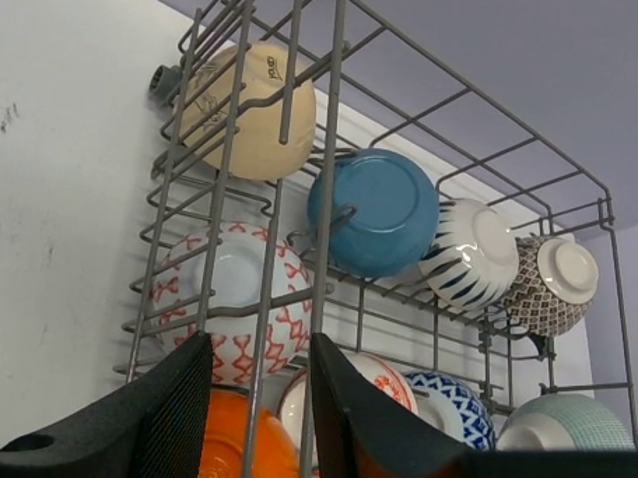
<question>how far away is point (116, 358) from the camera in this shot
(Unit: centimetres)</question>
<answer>Approximately 39.0 centimetres.</answer>
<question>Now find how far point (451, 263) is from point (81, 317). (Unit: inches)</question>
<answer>~12.3 inches</answer>
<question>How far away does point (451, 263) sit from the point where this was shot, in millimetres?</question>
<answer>497 millimetres.</answer>
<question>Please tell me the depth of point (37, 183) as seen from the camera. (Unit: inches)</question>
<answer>Maybe 15.4 inches.</answer>
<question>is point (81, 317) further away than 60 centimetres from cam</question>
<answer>no</answer>
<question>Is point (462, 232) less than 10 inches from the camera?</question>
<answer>no</answer>
